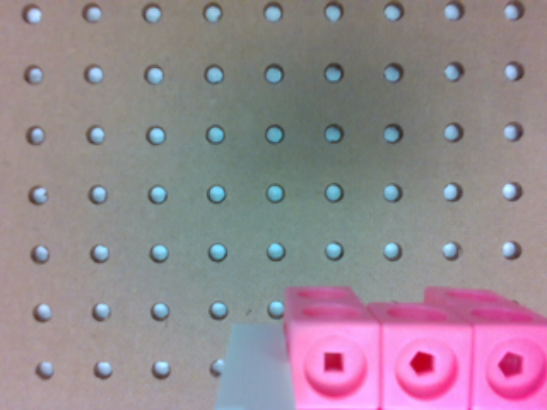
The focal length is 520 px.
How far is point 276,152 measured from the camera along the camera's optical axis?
0.208 meters

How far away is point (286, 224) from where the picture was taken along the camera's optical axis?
0.687 feet

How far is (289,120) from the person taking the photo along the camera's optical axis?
20.7 cm

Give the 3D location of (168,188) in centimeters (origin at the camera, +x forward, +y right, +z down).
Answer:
(20.8, -4.2, -0.6)

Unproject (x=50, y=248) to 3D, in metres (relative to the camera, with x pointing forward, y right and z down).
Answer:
(0.210, -0.089, 0.018)

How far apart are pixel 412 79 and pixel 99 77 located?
0.402 ft

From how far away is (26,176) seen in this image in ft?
0.683

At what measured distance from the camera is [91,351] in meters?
0.212

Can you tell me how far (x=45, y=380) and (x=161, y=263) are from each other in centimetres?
6.6

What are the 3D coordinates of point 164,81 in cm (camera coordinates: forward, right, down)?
(20.6, -4.3, -4.8)

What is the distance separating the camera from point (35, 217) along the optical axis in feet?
0.686

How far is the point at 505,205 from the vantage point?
8.24 inches

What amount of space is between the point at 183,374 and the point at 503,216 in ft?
0.469

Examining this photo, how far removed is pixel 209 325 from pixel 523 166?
14.0 centimetres

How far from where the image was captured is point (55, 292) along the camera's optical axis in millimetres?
211

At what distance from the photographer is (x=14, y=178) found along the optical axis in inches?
8.20

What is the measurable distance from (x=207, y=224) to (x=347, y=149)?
0.063 m

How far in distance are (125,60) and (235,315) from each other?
10.9cm
